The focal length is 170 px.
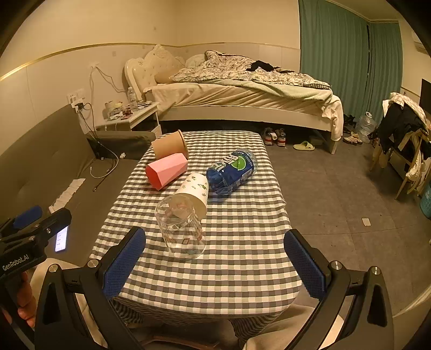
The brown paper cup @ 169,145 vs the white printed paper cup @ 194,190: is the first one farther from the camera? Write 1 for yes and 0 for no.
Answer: 1
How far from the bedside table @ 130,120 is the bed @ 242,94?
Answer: Approx. 93.8 centimeters.
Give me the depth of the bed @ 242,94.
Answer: Approx. 128.4 centimeters.
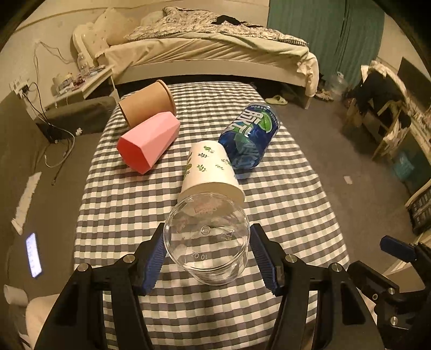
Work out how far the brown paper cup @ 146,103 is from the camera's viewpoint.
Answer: Approx. 24.3 centimeters.
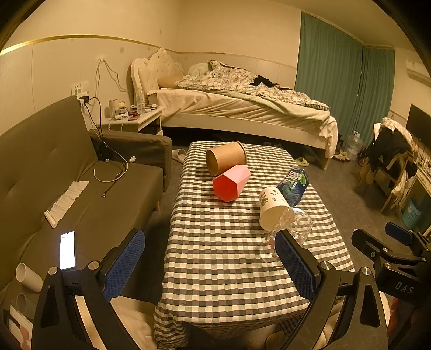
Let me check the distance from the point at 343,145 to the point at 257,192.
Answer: Approx. 293.6 centimeters.
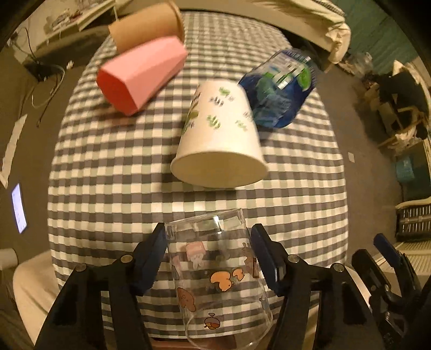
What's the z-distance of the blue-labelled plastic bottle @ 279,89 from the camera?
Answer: Approx. 11.8 centimeters.
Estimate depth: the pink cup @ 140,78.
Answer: Approx. 11.9 centimeters.
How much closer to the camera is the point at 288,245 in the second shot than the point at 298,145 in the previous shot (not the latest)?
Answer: 159.4 centimeters.
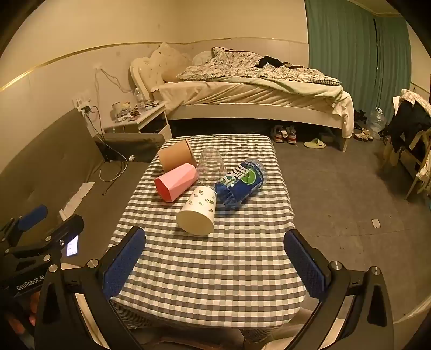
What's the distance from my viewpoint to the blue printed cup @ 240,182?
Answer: Approx. 32.8 centimeters.
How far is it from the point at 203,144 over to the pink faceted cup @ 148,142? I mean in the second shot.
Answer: Approx. 7.3 centimeters.
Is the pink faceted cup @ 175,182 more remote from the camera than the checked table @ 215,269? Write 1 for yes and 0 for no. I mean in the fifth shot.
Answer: 1
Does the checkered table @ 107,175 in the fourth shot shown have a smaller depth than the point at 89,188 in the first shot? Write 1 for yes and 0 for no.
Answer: 1
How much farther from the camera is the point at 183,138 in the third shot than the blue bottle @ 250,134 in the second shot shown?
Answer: 161.2 centimeters.
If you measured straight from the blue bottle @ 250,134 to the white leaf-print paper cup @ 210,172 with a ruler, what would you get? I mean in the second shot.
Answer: Approx. 8.1 centimeters.
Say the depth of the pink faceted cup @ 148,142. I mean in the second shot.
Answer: Approx. 20.4 centimeters.
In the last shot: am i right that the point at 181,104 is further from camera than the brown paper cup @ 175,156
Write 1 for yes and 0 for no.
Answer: 1
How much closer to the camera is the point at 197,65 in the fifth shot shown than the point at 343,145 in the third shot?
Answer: 58.8 centimeters.
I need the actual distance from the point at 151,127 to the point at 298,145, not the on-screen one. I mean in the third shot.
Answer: Approx. 165.5 centimeters.
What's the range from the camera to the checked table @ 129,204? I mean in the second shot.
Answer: Approx. 21.0 centimeters.
